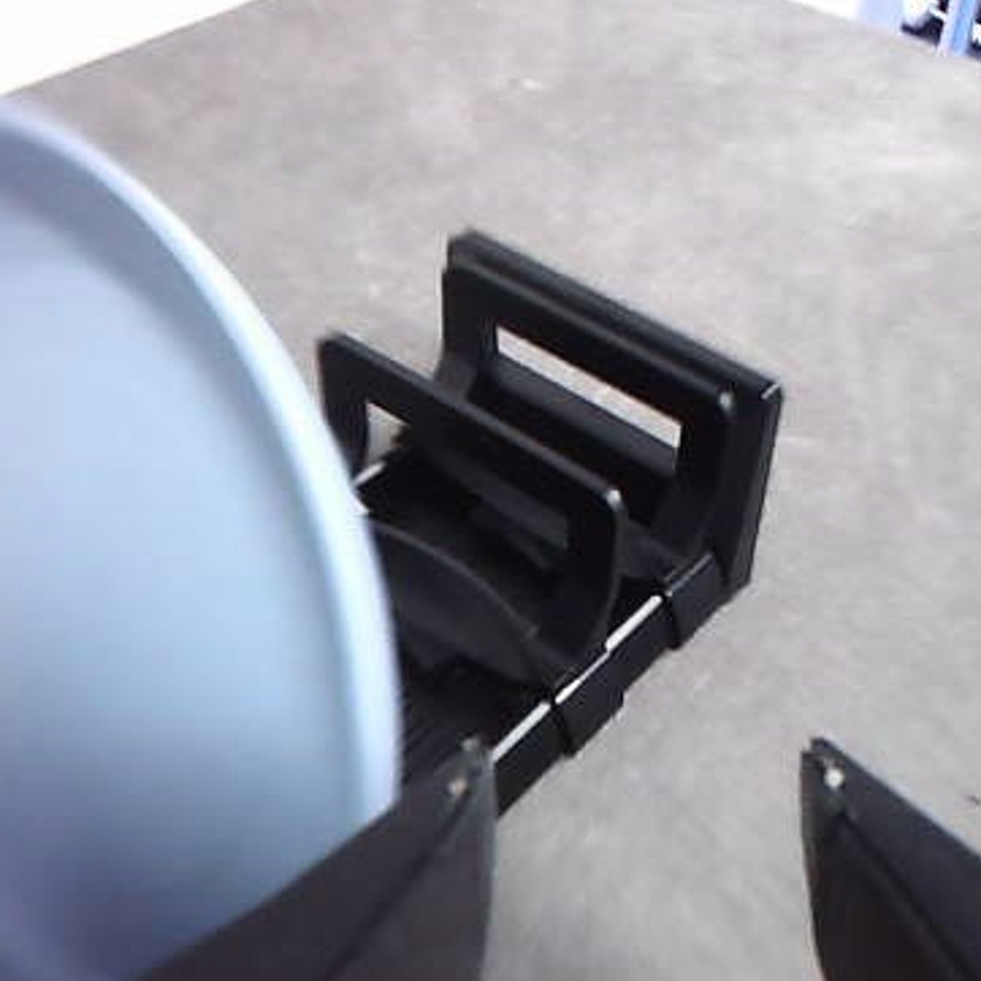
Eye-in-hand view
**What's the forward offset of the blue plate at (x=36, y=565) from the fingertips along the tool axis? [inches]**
4.1 inches.

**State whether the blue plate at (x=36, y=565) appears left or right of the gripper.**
Should be left.

